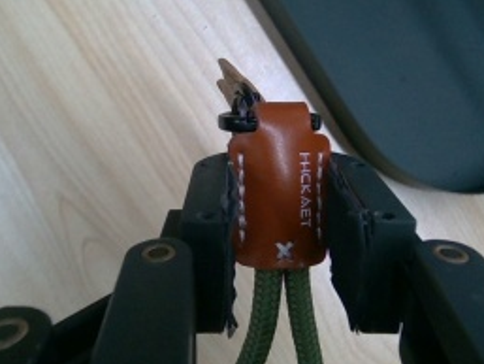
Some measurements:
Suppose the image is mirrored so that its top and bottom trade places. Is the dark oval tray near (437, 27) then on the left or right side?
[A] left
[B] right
B
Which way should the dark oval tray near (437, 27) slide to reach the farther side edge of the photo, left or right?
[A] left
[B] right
A
